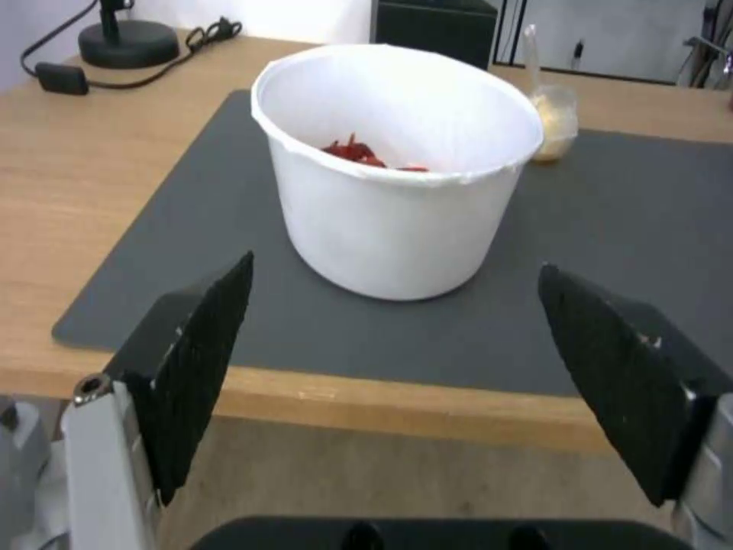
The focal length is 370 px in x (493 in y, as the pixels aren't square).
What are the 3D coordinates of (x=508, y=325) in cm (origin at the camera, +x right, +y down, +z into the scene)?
(10.9, 2.6, 28.0)

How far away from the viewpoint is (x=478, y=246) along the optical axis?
0.278 m

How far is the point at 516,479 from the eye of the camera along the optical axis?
1074mm

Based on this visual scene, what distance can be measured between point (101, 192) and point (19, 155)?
0.373 feet

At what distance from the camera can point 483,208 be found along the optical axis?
25.0 cm

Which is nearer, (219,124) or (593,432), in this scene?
(593,432)

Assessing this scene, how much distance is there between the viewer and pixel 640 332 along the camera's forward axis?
8.7 centimetres

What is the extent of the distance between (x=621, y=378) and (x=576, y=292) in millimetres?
22

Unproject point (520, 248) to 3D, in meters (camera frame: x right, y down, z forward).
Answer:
(0.145, -0.021, 0.347)

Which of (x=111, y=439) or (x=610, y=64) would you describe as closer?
(x=111, y=439)

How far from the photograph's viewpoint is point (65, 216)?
0.321m

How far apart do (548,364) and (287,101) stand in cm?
27.3

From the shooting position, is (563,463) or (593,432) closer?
(593,432)

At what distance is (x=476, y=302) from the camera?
29.4 centimetres

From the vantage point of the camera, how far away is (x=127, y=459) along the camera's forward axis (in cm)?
6.3

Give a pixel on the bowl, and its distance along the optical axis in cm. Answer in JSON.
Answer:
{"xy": [397, 199], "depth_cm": 22.5}

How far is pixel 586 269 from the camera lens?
1.091 ft

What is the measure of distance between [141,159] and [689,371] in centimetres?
45.8
